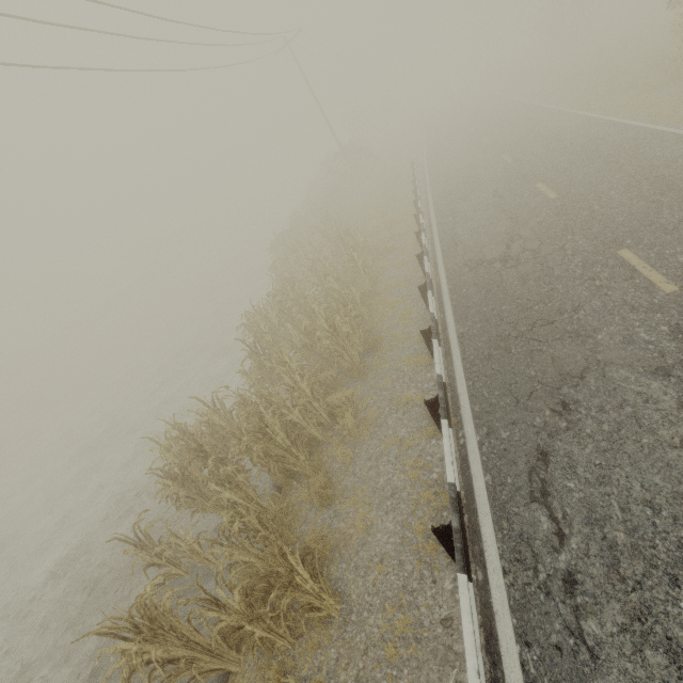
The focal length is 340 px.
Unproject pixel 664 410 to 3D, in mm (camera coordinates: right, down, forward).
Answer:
(4139, 883, 4379)

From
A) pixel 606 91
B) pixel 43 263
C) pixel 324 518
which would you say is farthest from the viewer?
pixel 43 263

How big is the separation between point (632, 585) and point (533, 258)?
6.98 metres

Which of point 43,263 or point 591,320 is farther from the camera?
point 43,263

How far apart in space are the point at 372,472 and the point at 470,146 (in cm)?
2159

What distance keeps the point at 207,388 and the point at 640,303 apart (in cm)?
1325

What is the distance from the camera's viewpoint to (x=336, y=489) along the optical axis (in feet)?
20.7

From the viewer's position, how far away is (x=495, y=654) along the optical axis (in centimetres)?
354

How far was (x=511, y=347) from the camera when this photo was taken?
6578 mm

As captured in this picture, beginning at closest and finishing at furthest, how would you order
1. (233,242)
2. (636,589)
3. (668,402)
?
(636,589) → (668,402) → (233,242)

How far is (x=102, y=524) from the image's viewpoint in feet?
32.0

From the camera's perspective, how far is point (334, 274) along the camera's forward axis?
11531 mm

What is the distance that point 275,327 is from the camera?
12320 mm

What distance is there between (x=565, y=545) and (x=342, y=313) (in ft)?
20.6

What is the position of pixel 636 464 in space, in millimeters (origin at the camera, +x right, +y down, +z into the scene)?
(3534, 1476, 4090)

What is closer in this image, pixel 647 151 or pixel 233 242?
pixel 647 151

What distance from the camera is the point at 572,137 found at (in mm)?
13625

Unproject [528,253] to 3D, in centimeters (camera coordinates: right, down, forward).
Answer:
(476, -224, 869)

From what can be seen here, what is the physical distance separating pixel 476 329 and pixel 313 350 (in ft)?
15.6
